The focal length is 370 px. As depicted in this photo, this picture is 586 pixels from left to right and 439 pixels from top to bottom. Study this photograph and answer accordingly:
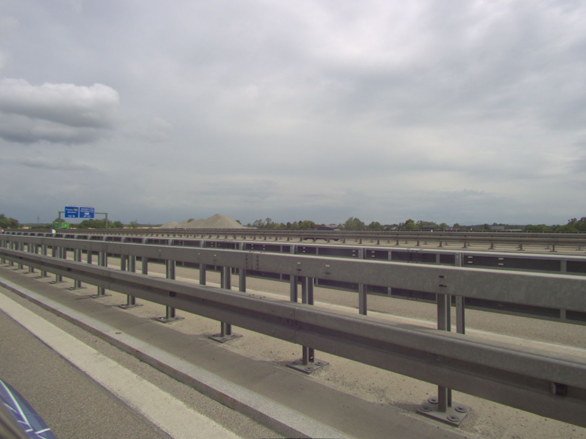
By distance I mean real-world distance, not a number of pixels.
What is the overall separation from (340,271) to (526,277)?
988cm

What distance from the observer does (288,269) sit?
41.9 ft

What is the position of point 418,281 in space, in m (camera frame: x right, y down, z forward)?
(3.32, 1.62, 9.62)

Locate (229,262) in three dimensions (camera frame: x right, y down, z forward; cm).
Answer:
(-265, 177, 1551)

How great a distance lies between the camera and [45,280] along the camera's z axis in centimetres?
970

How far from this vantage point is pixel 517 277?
7.06 ft

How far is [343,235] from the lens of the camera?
24.9 metres

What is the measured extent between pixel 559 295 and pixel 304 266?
7764 millimetres

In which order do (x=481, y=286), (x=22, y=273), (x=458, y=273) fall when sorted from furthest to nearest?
(x=22, y=273), (x=481, y=286), (x=458, y=273)

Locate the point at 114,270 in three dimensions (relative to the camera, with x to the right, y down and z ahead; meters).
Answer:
(-5.95, 1.66, 12.33)

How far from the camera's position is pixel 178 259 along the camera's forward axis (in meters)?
17.2

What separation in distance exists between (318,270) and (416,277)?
3.26 m

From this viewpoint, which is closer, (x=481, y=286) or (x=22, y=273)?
(x=481, y=286)

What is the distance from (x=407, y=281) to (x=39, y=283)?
9464 millimetres

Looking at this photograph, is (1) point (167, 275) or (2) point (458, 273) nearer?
(2) point (458, 273)

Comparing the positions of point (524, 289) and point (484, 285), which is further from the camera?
point (484, 285)

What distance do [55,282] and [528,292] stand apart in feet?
36.2

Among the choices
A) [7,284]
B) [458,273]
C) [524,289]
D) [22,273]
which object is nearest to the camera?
[458,273]

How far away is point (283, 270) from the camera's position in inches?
485

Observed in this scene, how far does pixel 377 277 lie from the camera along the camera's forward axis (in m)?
10.5

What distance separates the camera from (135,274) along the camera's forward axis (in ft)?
36.6

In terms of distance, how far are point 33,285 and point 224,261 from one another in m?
7.61

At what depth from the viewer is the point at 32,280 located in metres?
9.63
